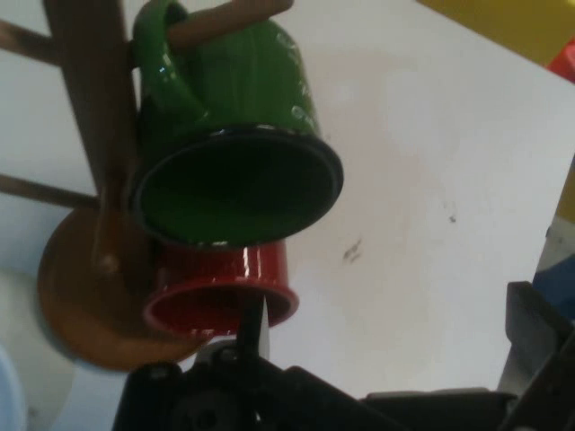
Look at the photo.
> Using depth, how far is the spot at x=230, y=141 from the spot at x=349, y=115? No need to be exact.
around 358mm
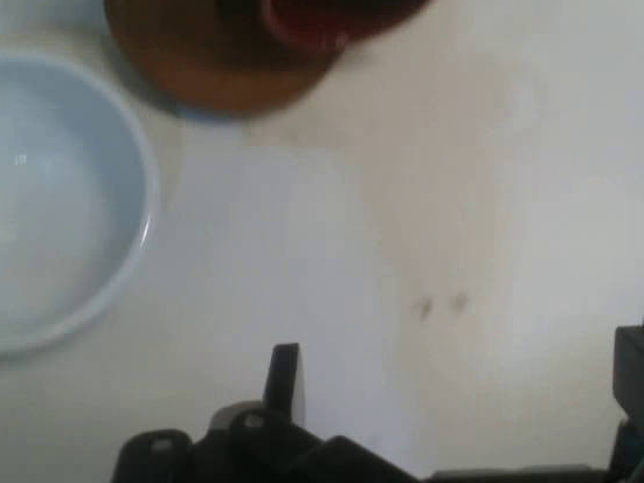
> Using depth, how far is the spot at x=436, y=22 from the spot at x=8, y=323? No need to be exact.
around 308mm
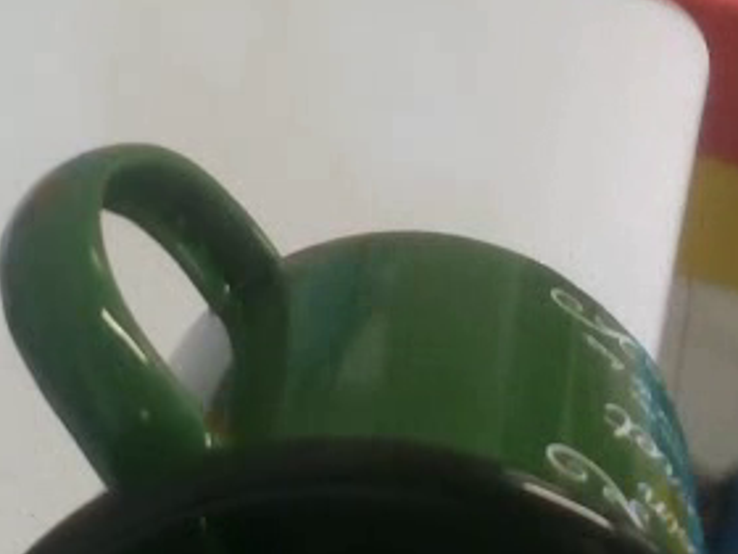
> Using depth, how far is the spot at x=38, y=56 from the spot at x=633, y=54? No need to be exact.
around 242mm
